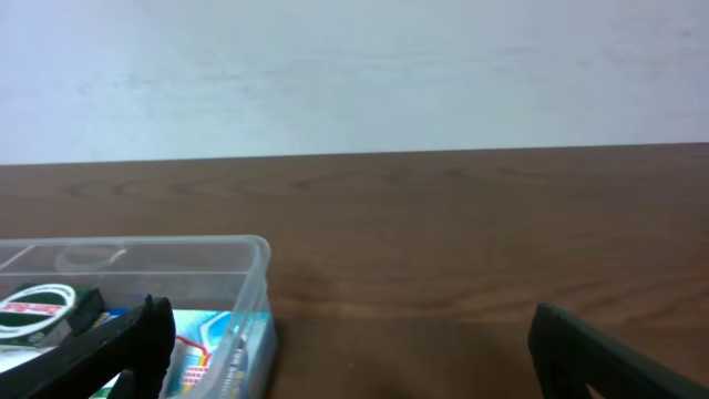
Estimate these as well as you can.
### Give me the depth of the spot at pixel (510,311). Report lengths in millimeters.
310 millimeters.

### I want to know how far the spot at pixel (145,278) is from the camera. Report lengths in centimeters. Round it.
29 centimeters.

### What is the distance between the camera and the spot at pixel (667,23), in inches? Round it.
18 inches.

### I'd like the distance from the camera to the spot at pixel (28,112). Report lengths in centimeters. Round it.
64 centimeters.

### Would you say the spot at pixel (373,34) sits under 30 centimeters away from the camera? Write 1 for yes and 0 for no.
0

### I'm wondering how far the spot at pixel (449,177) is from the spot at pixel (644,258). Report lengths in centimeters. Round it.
24 centimeters.

